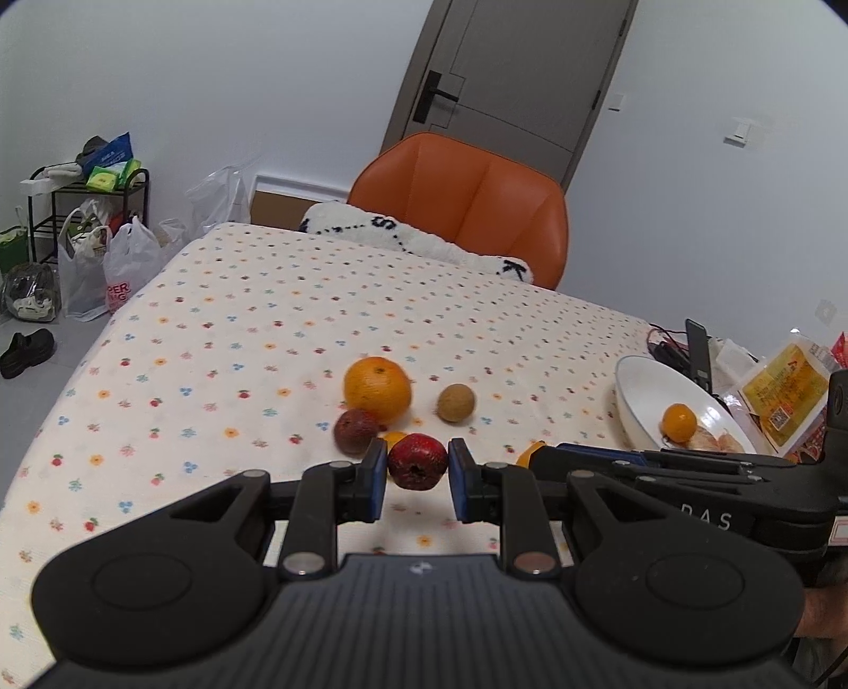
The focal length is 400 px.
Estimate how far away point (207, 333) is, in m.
0.258
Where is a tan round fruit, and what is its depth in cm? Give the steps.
Location: (456, 403)
Endpoints: (455, 383), (455, 423)
Apparent size = 423 - 383 = 40 px
Physical size ≈ 2.7 cm
Distance = focal length × physical size / apparent size = 400 × 2.7 / 40 = 27.0 cm
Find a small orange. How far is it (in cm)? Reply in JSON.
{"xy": [678, 421], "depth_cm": 31.0}
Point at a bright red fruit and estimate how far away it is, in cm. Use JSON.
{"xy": [417, 461], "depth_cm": 14.2}
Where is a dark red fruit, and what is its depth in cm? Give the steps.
Location: (355, 430)
Endpoints: (339, 450), (370, 414)
Apparent size = √((370 - 339)² + (450 - 414)²) = 48 px
Physical size ≈ 2.7 cm
Distance = focal length × physical size / apparent size = 400 × 2.7 / 48 = 22.5 cm
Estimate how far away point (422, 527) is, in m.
0.191
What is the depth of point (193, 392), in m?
0.211
